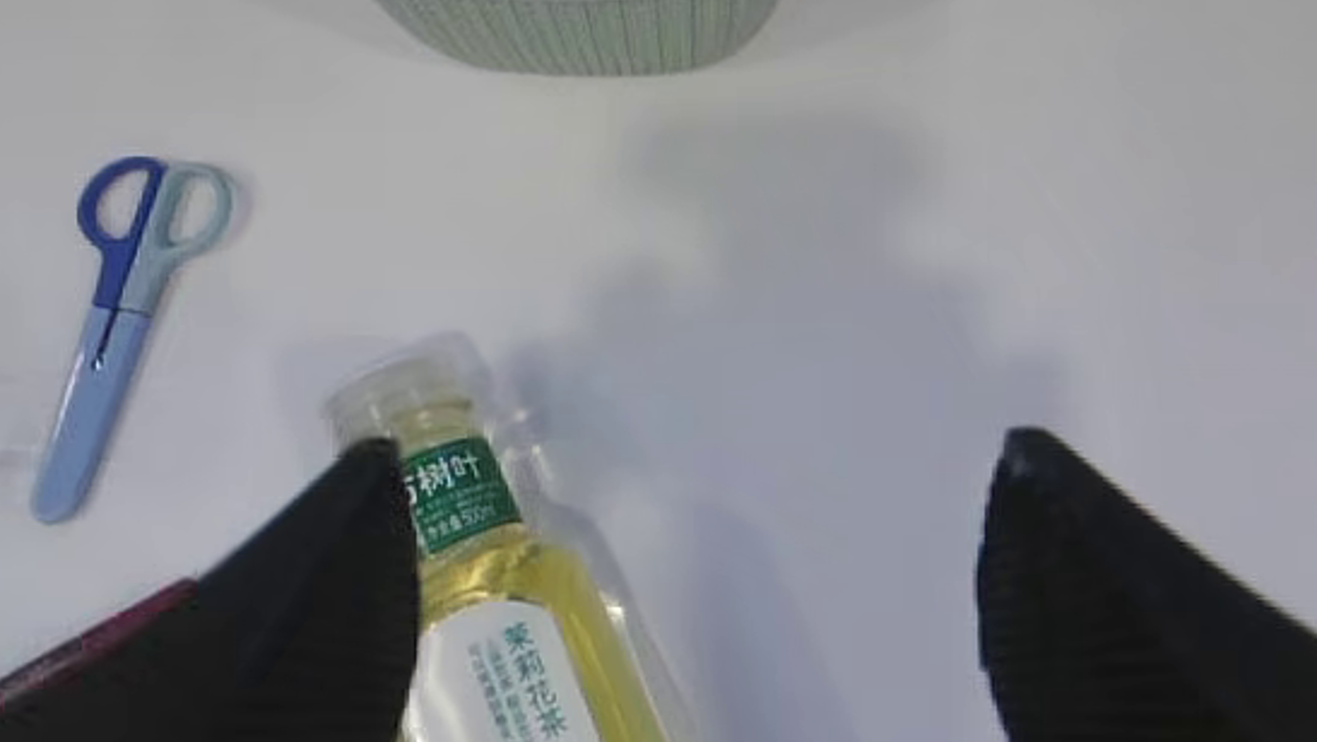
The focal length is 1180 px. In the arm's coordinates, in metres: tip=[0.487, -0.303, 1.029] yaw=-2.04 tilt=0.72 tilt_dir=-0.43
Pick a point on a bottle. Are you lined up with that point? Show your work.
Bottle: at (530, 740)
Spot straight below the gripper: (705, 540)
Gap right in the picture ≈ -0.042 m
Gap up in the picture ≈ -0.047 m
Picture right, in the arm's axes = (cos(yaw), sin(yaw)) = (cos(-2.04), sin(-2.04)) = (-0.452, -0.892)
Picture up, in the arm's axes = (-sin(yaw), cos(yaw)) = (0.892, -0.452)
Move = gap right · picture right + gap up · picture up = -0.042 · (-0.452, -0.892) + (-0.047) · (0.892, -0.452) = (-0.023, 0.059) m
Goal = tip + move = (0.487, -0.303) + (-0.023, 0.059) = (0.464, -0.244) m
Distance to move = √((-0.023)² + 0.059²) = 0.063 m
Lined up (within 0.02 m)? 0.063 ≥ 0.02, so no
